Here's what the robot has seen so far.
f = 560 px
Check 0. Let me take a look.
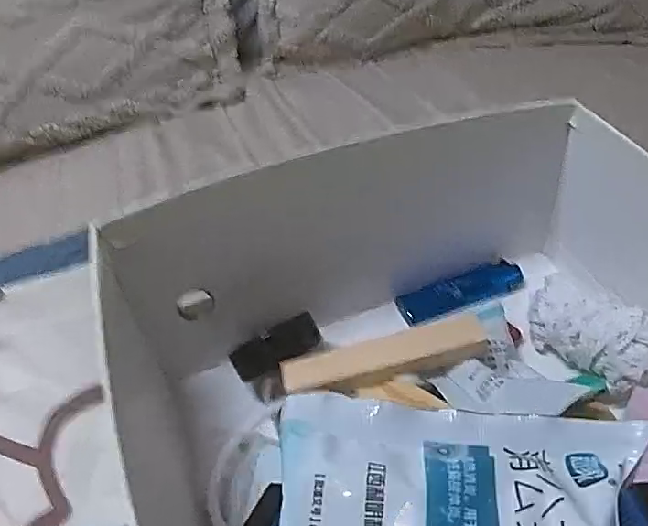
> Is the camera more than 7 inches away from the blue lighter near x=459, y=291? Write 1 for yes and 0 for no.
1
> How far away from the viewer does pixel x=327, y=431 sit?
approximately 4.5 inches
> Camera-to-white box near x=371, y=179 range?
approximately 11.0 inches
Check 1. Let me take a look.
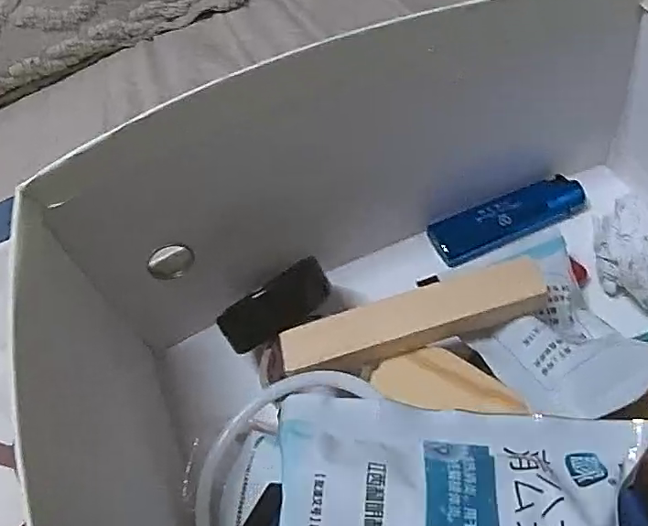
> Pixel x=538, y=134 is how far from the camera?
approximately 9.5 inches
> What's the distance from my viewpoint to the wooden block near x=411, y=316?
approximately 7.7 inches
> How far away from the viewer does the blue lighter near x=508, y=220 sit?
approximately 10.0 inches
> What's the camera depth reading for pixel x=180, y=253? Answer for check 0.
approximately 10.5 inches
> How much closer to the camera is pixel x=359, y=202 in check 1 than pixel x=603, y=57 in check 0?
16.5 inches
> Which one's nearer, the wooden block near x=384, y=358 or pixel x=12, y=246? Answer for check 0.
the wooden block near x=384, y=358
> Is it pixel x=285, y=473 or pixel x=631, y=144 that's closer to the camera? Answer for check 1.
pixel x=285, y=473
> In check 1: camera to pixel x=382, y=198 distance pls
approximately 9.6 inches
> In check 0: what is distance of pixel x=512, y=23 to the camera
approximately 26.7 inches
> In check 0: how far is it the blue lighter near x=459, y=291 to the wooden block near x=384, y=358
approximately 3.6 inches
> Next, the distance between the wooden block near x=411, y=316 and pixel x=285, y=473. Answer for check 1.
approximately 3.9 inches
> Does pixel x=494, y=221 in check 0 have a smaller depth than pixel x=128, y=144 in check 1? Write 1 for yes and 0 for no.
0
